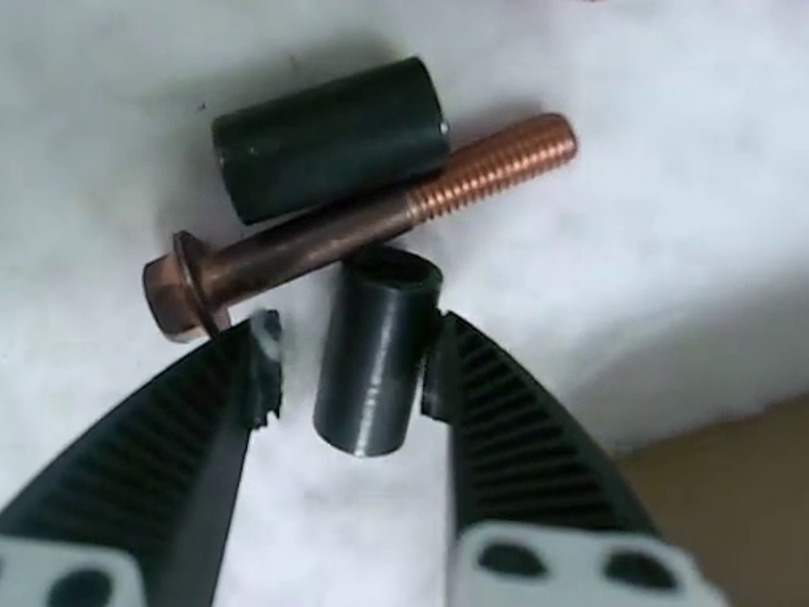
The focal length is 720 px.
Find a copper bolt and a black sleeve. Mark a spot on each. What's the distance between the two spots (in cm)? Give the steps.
Copper bolt: at (353, 224), depth ≈ 11.5 cm
Black sleeve: at (377, 353), depth ≈ 11.8 cm
Gap in the image plane ≈ 2.1 cm
Depth gap = 11.8 − 11.5 = 0.3 cm
Distance = √(gap in the image plane² + depth gap²) = √(2.1² + 0.3²) = 2.1 cm
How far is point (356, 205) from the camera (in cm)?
11.5
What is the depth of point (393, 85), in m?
0.104
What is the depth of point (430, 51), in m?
0.117
